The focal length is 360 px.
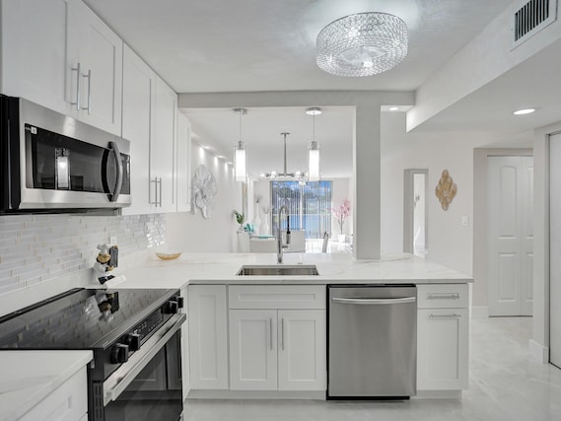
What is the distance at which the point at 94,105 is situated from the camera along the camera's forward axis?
1.71 meters

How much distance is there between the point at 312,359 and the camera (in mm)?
2367

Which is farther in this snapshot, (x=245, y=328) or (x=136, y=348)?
(x=245, y=328)

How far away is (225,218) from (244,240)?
68.5 inches

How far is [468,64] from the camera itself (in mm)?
2071

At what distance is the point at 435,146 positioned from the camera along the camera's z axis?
5263 millimetres

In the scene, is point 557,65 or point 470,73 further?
point 470,73

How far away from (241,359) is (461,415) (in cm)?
145

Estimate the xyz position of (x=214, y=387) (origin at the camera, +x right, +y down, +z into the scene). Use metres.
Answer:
(-0.44, 1.18, 2.38)

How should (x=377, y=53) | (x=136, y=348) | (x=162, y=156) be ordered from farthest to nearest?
(x=162, y=156) → (x=377, y=53) → (x=136, y=348)

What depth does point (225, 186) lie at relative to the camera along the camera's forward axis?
7.17 m

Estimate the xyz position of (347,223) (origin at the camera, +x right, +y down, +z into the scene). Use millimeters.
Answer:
(2333, 445, 12368)

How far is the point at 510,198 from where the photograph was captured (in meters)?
4.20

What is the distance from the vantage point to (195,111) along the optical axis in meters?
3.13

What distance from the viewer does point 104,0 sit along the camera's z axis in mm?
1678

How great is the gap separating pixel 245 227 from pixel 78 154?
23.9 feet

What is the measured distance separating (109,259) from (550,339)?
11.6ft

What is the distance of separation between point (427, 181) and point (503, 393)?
3855mm

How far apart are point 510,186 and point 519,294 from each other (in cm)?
130

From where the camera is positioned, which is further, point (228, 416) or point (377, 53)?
point (228, 416)

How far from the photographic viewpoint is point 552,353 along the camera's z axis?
9.84 feet

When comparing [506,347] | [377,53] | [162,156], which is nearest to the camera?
[377,53]

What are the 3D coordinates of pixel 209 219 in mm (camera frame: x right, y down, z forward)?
(-1108, 138, 5578)
